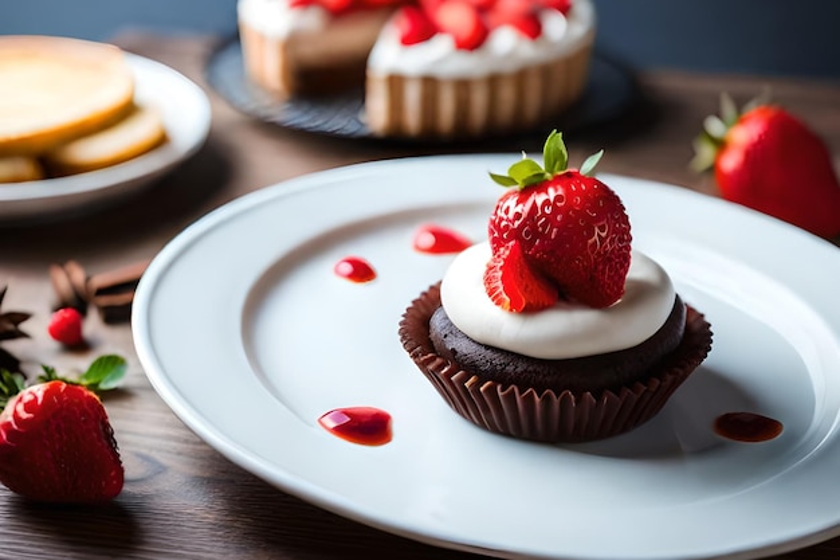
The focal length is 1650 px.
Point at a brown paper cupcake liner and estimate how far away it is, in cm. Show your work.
Location: (549, 404)
Edges: (420, 369), (672, 394)
Span in the image = √((672 - 420)² + (394 - 369)²) = 253 px
Real span ≈ 5.8 cm
Depth = focal length · real span / span in the image = 1650 · 5.8 / 253 = 37.8 cm
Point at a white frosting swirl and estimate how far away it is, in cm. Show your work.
Location: (558, 318)
Edges: (443, 305), (666, 316)
Span in the image = √((666 - 443)² + (316 - 305)²) = 223 px
Real span ≈ 5.0 cm
Depth = focal length · real span / span in the image = 1650 · 5.0 / 223 = 37.0 cm
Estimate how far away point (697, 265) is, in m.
0.455
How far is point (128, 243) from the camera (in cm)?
49.8
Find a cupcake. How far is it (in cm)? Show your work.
Location: (554, 314)
Edges: (493, 175), (611, 435)
Span in the image = √((611 - 493)² + (435 - 175)²) = 286 px
Real span ≈ 6.4 cm
Depth = focal length · real span / span in the image = 1650 · 6.4 / 286 = 36.9 cm
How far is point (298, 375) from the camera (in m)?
0.403
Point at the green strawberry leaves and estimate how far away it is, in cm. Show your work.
Location: (549, 167)
Edges: (490, 177), (603, 151)
Span in the image = √((603 - 490)² + (177 - 151)²) = 116 px
Real span ≈ 2.6 cm
Depth = focal length · real span / span in the image = 1650 · 2.6 / 116 = 37.0 cm
